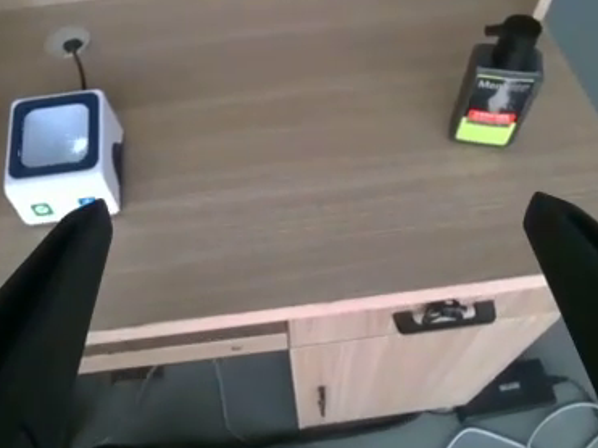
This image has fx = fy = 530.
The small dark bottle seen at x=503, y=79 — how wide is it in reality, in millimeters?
64 mm
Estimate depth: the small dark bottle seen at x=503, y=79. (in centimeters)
47.1 cm
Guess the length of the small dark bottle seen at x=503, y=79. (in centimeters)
12.9 cm
